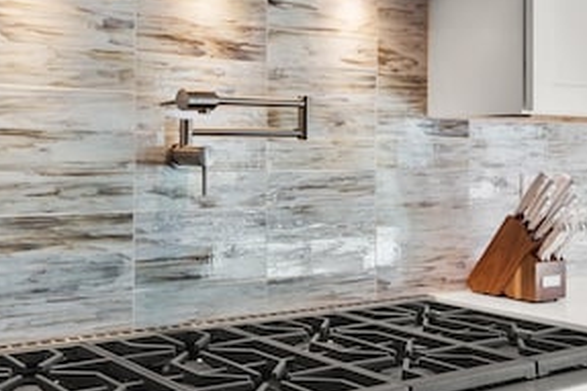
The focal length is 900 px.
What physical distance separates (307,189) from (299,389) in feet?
2.61

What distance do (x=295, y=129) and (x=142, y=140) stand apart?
1.16 ft

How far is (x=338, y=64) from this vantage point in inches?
83.7

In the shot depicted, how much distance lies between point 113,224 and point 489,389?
818 mm

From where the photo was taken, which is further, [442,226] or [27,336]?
[442,226]

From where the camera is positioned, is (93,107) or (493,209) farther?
(493,209)

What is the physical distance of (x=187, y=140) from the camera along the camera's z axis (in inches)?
73.3

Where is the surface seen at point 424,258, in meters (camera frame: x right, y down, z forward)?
(0.33, 0.16, 2.29)

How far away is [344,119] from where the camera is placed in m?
2.14

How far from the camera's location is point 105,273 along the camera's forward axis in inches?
71.8

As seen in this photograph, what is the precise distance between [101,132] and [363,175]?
67 cm

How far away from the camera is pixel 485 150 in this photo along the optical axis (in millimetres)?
2399

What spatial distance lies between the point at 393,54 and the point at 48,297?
1.01m

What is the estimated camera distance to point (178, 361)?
157 centimetres

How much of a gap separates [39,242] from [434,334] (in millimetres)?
781

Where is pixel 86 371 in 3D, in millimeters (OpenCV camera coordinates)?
(-340, 290, 1516)

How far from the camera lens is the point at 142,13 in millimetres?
1845

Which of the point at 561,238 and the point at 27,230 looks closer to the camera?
the point at 27,230

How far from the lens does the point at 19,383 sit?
1.44m

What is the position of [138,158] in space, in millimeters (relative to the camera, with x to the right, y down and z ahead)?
(-313, -75, 1851)

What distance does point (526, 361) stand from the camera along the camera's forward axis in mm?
1526
